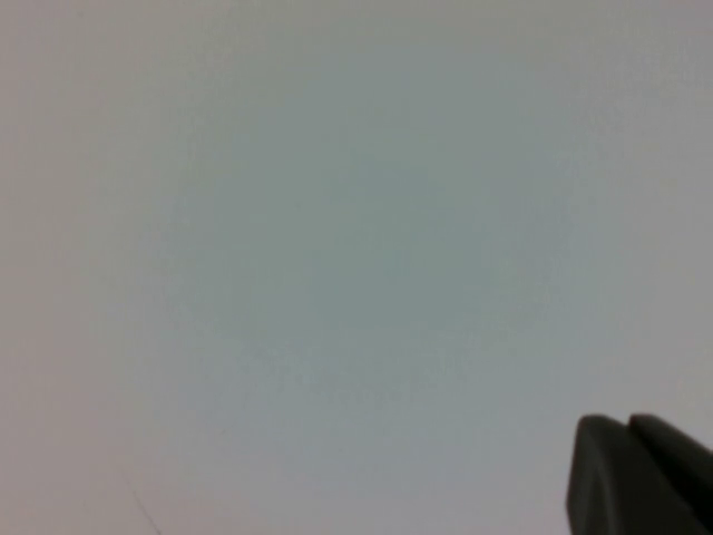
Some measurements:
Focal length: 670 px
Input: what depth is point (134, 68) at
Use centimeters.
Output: Around 44.4 centimeters
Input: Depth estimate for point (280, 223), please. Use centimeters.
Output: Around 45.0 centimeters
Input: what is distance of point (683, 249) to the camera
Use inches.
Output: Around 16.3 inches
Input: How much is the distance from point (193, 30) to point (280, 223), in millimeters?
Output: Around 133 millimeters
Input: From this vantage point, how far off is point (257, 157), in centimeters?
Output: Around 44.4 centimeters
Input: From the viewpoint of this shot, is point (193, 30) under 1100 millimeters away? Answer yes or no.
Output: Yes
